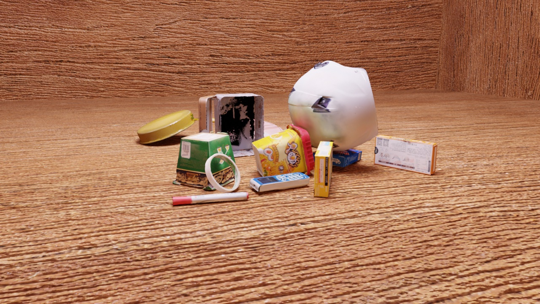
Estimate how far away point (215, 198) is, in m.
0.74
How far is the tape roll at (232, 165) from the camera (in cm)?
80.7
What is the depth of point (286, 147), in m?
0.87
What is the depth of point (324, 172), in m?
0.81
